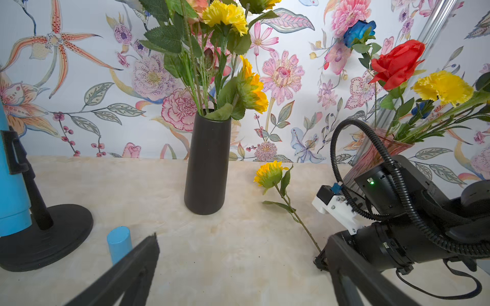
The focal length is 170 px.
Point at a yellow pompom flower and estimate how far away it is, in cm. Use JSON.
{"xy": [228, 14], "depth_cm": 26.1}
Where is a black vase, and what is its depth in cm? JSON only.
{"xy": [211, 133], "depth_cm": 31.3}
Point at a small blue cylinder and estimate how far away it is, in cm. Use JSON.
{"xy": [120, 235], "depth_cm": 26.5}
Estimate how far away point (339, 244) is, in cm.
8.4
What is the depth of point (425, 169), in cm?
58.6
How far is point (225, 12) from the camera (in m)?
0.260
